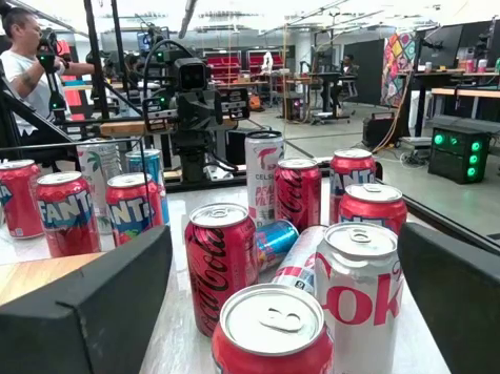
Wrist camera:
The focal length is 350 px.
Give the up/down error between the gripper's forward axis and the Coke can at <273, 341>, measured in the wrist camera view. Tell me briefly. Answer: Approximately 71 mm down.
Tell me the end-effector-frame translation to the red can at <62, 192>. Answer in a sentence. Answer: The fingertips will meet the red can at <62, 192> after a gripper-frame move of 246 mm to the left, 102 mm down and 306 mm forward.
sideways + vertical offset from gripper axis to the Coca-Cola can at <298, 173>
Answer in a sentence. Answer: Shift 50 mm to the right and 78 mm down.
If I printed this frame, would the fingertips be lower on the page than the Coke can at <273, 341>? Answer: No.
